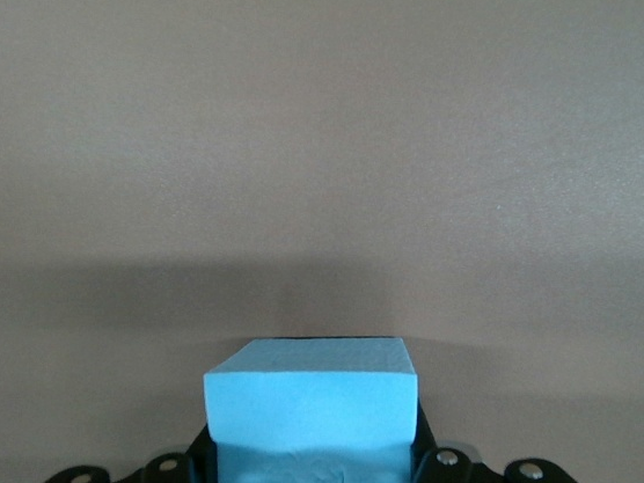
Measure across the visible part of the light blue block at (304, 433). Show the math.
True span ≈ 5.7 cm
Endpoints: (211, 433), (414, 433)
Apparent span = 414 − 211 = 203 px
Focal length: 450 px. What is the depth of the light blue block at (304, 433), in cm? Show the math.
Distance from the camera = focal length × true span ÷ apparent span = 450 × 5.7 ÷ 203 = 12.6 cm
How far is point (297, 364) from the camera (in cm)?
13.3
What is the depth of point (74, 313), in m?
0.198
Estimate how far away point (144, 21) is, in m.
0.191
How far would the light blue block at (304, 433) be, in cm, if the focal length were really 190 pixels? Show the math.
Distance from the camera = focal length × true span ÷ apparent span = 190 × 5.7 ÷ 203 = 5.3 cm
